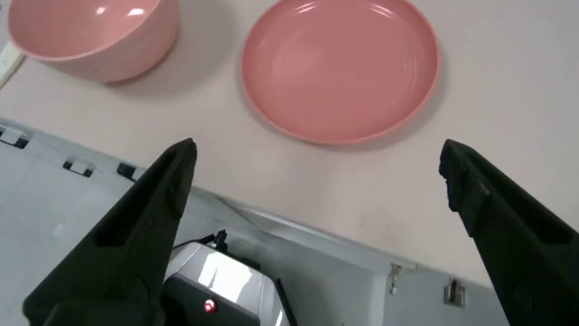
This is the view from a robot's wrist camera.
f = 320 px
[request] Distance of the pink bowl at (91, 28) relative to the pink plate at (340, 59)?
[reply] 26.7 centimetres
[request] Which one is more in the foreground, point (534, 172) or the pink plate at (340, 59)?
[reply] point (534, 172)
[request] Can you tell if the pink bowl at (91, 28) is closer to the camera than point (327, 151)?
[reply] no
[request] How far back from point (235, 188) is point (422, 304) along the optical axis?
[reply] 18.1 centimetres
